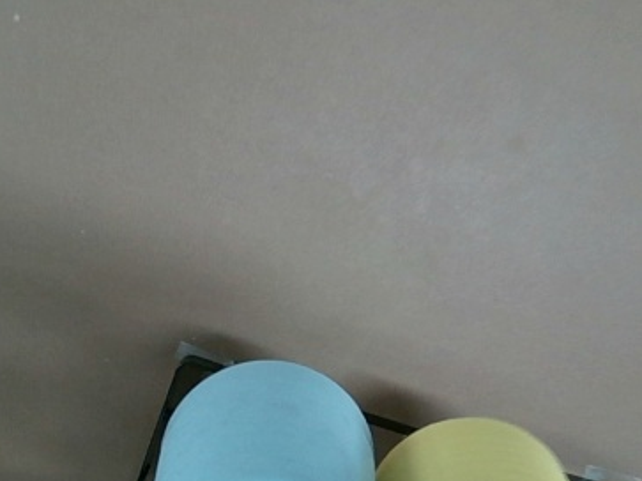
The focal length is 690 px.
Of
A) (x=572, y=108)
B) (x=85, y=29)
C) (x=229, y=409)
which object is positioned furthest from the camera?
(x=572, y=108)

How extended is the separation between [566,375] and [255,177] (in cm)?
17.7

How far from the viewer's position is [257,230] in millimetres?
312

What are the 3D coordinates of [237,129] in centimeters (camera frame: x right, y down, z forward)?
(-3.7, -4.9, 30.9)

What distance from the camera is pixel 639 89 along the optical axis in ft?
1.062

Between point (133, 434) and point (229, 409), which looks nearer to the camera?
point (229, 409)

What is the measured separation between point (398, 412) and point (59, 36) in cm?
22.7

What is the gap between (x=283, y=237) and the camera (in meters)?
0.313

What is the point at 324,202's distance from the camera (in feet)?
1.030

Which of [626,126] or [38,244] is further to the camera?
[626,126]

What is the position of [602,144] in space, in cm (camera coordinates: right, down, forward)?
(13.2, -4.5, 32.4)

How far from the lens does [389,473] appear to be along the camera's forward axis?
0.718 ft

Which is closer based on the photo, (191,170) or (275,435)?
(275,435)

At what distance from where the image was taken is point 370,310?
319 millimetres

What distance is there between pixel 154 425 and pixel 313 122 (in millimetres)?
156

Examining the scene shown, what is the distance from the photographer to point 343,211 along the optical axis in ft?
1.033

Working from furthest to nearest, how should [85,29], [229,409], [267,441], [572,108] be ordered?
[572,108] > [85,29] > [229,409] > [267,441]

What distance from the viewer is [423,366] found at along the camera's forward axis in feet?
1.057

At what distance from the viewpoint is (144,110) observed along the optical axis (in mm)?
305

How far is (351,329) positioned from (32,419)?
0.151 m

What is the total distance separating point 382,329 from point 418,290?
0.081 ft

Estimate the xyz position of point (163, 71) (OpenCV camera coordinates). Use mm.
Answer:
(-68, -73, 305)

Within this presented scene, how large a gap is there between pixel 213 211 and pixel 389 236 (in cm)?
8.1
